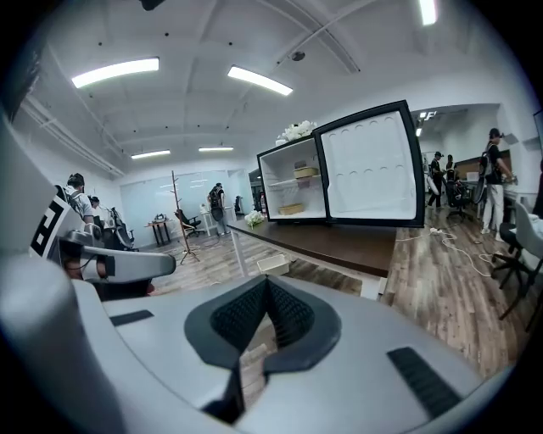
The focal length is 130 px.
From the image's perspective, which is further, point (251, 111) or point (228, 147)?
point (228, 147)

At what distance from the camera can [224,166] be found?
5044mm

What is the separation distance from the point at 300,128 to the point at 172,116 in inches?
174.66

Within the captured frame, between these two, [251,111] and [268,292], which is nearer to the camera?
[268,292]

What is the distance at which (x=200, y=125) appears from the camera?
3633mm

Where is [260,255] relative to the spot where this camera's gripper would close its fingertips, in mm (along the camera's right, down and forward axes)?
(-139, 671, 1985)

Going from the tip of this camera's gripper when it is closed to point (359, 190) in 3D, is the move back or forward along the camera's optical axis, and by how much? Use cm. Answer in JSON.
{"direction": "forward", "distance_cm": 35.8}

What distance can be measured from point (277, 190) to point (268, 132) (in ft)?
12.886

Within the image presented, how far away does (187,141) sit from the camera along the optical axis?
4099 millimetres

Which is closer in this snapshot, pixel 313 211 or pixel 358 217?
pixel 358 217

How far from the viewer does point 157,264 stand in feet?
0.345

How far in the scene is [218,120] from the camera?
3623 mm

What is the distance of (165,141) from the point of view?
3.542 metres

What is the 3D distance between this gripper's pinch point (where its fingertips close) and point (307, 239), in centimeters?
46.9

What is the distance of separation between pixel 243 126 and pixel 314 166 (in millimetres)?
4681

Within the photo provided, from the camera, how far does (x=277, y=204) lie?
36.41 inches

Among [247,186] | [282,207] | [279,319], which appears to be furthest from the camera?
[247,186]

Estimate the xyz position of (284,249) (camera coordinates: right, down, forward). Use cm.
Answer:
(6.8, 16.7, 56.3)

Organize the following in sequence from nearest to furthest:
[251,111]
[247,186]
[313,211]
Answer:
1. [313,211]
2. [251,111]
3. [247,186]

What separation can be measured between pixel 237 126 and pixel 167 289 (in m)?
5.139

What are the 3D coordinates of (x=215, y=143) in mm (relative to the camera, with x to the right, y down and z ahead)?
(-2239, -2893, 4750)

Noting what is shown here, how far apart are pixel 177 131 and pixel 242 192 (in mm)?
3467

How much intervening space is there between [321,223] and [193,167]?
205.41 inches

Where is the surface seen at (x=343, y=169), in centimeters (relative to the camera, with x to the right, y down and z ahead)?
(31.9, -18.9, 49.4)

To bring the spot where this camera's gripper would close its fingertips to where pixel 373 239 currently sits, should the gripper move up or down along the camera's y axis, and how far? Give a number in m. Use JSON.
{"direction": "down", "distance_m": 0.047}

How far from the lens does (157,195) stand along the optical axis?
3657 millimetres

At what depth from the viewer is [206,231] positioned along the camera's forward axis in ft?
14.258
